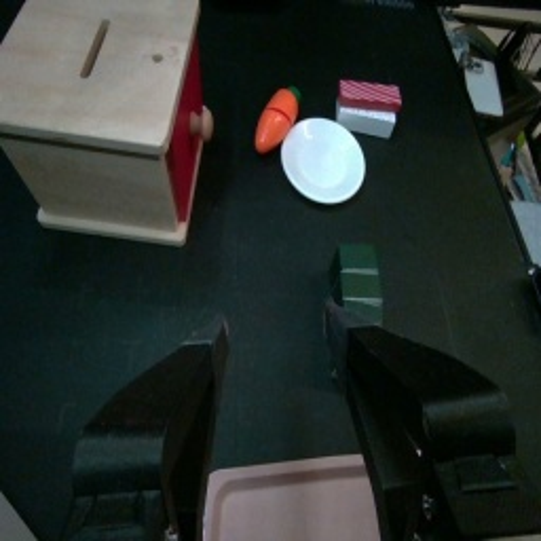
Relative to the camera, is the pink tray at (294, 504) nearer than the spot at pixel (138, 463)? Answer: nope
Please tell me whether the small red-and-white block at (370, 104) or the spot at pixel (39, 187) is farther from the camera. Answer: small red-and-white block at (370, 104)
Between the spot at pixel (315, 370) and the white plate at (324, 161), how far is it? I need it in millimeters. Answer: 204
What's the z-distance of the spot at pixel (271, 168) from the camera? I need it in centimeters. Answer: 40.6
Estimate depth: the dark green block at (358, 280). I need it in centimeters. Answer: 30.5
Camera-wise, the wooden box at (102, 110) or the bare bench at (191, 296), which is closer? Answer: wooden box
